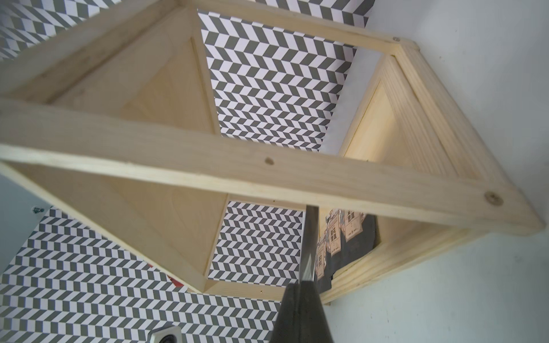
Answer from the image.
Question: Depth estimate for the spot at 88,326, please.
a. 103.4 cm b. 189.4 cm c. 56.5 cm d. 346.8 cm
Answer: c. 56.5 cm

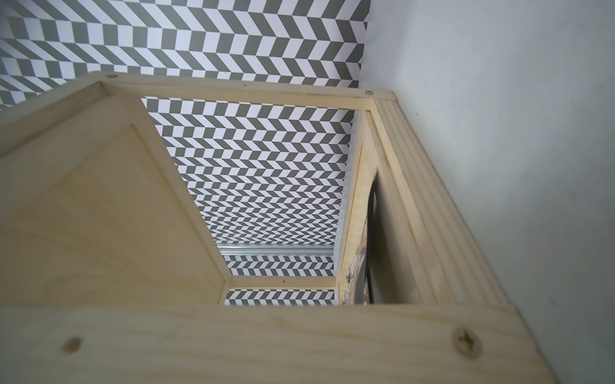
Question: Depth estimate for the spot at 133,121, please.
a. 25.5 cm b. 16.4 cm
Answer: b. 16.4 cm

